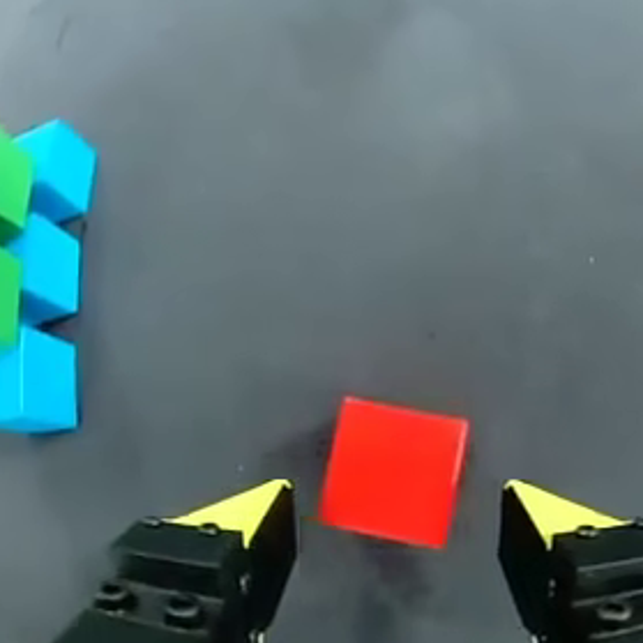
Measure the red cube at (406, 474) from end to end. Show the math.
Actual size: about 2.9 cm
Edge pixels: (331, 460), (457, 485)
Size in the image = sqrt((457 - 331)^2 + (485 - 460)^2) = 128 px
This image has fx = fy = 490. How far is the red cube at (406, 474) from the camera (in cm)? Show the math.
Depth = focal length * actual size / size in the image = 490 * 2.9 / 128 = 11.1 cm
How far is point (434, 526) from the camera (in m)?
0.102
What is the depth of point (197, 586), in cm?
6.6
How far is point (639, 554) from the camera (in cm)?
6.8
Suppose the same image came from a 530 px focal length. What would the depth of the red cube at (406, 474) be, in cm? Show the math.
Depth = focal length * actual size / size in the image = 530 * 2.9 / 128 = 12.0 cm
